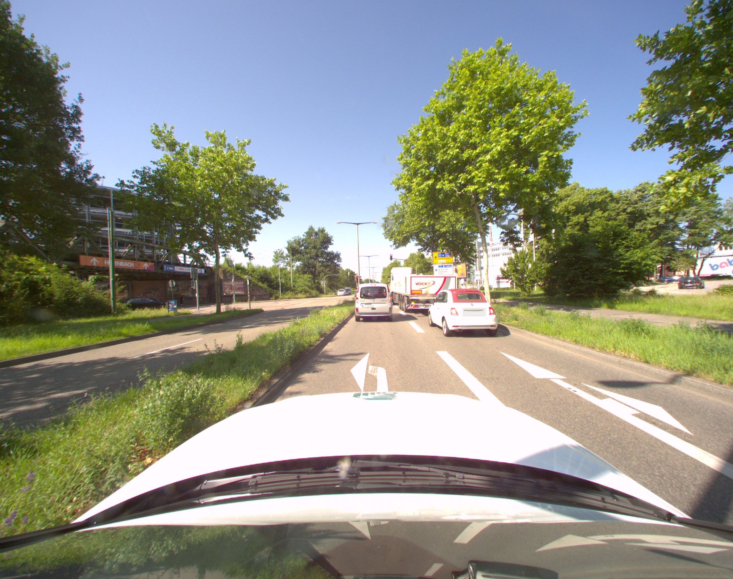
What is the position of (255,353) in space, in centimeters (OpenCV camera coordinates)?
(-221, 124, 524)

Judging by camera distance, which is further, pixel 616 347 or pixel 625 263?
pixel 625 263

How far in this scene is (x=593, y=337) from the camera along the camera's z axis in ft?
19.9

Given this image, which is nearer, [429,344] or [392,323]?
[429,344]

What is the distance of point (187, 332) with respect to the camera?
12.8 m

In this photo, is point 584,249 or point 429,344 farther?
point 584,249

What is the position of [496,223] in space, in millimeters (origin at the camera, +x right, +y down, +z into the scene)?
(7951, -4070, 17496)

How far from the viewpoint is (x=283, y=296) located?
2214 inches

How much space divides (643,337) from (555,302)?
15458 mm

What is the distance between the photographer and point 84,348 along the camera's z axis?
8.89m

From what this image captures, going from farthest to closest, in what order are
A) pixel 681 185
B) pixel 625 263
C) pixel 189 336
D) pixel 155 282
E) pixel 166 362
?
pixel 155 282 > pixel 625 263 > pixel 189 336 > pixel 166 362 > pixel 681 185

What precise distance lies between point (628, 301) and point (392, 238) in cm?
1907

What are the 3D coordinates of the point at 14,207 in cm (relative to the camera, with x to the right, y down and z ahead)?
(-1931, -429, 1484)

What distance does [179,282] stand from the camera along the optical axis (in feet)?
152

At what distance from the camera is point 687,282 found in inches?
1208

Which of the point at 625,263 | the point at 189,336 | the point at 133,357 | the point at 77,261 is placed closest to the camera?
the point at 133,357

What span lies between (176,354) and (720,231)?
90648 millimetres

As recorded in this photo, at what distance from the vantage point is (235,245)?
2353 centimetres

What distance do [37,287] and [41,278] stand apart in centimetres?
67

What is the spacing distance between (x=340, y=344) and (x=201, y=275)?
1925 inches

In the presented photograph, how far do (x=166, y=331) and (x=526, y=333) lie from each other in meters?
14.5

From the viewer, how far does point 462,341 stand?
773cm

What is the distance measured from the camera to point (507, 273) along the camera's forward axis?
27.3 meters
